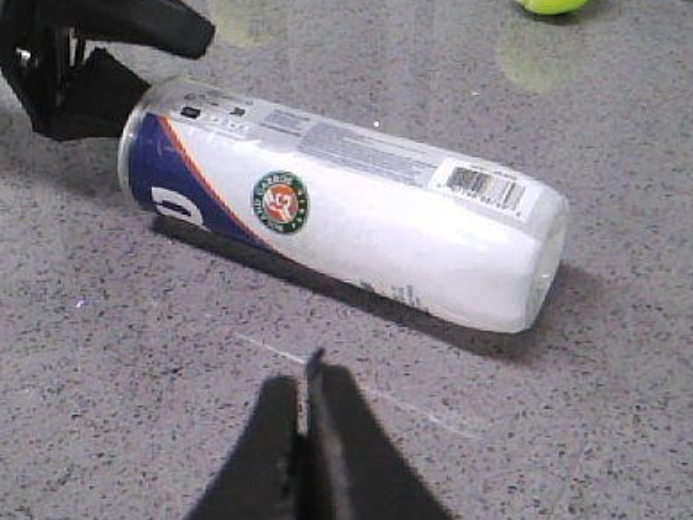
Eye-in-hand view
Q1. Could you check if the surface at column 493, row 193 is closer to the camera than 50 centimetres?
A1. Yes.

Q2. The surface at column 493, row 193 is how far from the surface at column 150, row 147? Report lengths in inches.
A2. About 6.5 inches.

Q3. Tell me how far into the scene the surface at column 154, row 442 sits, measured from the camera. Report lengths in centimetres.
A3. About 36.4 centimetres.

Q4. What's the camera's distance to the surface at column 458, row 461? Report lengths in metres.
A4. About 0.359 metres.

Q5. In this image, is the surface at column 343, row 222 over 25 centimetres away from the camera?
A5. Yes.

